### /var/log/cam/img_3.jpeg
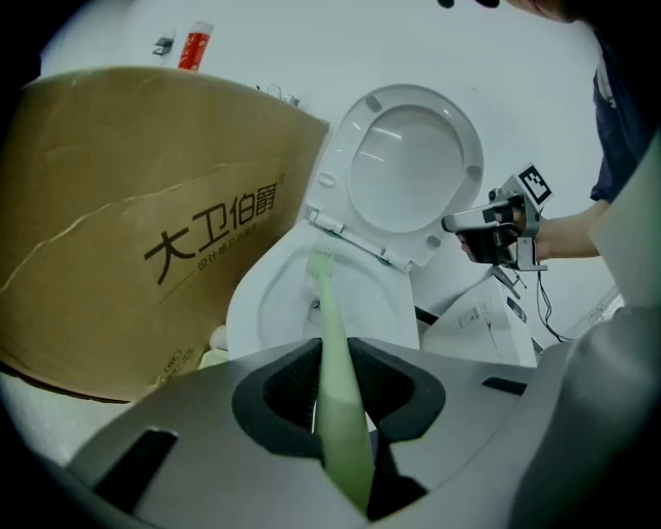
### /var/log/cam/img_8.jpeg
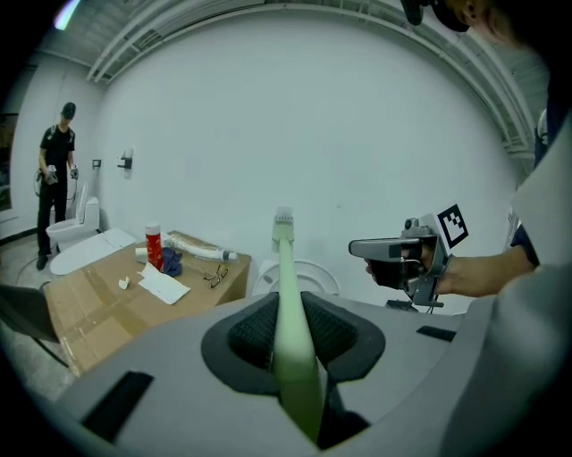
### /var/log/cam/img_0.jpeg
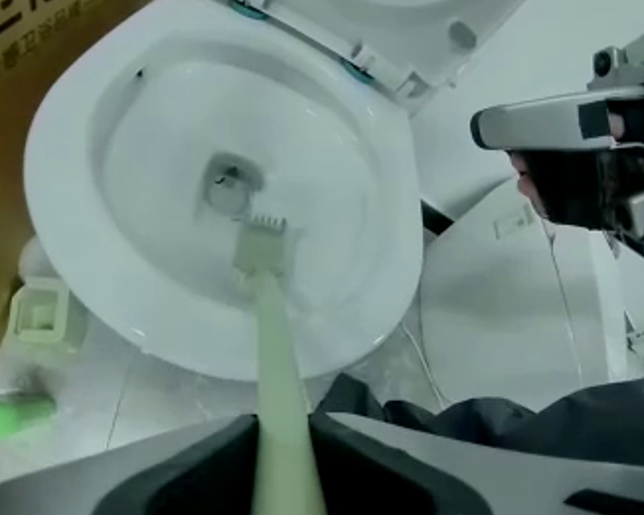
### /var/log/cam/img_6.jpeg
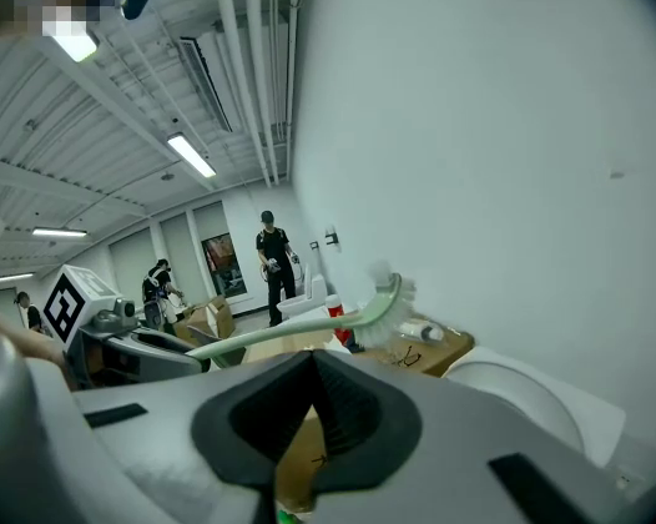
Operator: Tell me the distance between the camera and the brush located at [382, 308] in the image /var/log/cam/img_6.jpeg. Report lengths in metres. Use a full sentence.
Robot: The brush located at [382, 308] in the image /var/log/cam/img_6.jpeg appears at a camera distance of 0.213 m.
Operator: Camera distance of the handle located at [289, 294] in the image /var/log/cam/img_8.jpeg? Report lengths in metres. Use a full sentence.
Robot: In camera coordinates, the handle located at [289, 294] in the image /var/log/cam/img_8.jpeg has a depth of 0.102 m.
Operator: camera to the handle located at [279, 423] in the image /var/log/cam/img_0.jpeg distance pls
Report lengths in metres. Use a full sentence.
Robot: The distance between the lens and the handle located at [279, 423] in the image /var/log/cam/img_0.jpeg is 0.099 m.
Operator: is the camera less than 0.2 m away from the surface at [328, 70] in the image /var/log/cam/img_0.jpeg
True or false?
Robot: false
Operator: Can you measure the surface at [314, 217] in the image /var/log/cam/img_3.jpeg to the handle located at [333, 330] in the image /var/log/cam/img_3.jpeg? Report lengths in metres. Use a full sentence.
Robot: The real-world distance between the surface at [314, 217] in the image /var/log/cam/img_3.jpeg and the handle located at [333, 330] in the image /var/log/cam/img_3.jpeg is approximately 0.326 m.
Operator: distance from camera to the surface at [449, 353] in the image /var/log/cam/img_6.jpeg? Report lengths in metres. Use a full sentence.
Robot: The camera depth at the surface at [449, 353] in the image /var/log/cam/img_6.jpeg is 0.468 m.
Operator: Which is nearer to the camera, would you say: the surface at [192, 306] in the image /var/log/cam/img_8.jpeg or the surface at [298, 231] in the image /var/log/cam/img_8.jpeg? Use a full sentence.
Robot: Depth-wise, of the surface at [192, 306] in the image /var/log/cam/img_8.jpeg and the surface at [298, 231] in the image /var/log/cam/img_8.jpeg, the nearer is the surface at [192, 306] in the image /var/log/cam/img_8.jpeg.
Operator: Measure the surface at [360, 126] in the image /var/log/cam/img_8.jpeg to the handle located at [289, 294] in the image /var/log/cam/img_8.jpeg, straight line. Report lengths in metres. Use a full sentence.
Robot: The actual distance between the surface at [360, 126] in the image /var/log/cam/img_8.jpeg and the handle located at [289, 294] in the image /var/log/cam/img_8.jpeg is close to 0.812 m.
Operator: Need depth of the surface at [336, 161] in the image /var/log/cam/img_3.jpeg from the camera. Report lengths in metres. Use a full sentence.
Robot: The surface at [336, 161] in the image /var/log/cam/img_3.jpeg is at a depth of 0.310 m.
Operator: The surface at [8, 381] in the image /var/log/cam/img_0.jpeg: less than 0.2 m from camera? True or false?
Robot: false
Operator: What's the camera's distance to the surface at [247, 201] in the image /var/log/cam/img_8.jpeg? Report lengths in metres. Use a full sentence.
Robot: The surface at [247, 201] in the image /var/log/cam/img_8.jpeg is at a depth of 0.667 m.
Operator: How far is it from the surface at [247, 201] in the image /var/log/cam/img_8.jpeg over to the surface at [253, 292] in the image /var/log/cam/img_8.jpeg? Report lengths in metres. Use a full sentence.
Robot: distance from the surface at [247, 201] in the image /var/log/cam/img_8.jpeg to the surface at [253, 292] in the image /var/log/cam/img_8.jpeg is roughly 0.434 m
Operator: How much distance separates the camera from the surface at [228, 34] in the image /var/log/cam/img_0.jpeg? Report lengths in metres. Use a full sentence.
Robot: From the lens, the surface at [228, 34] in the image /var/log/cam/img_0.jpeg is about 0.288 m away.
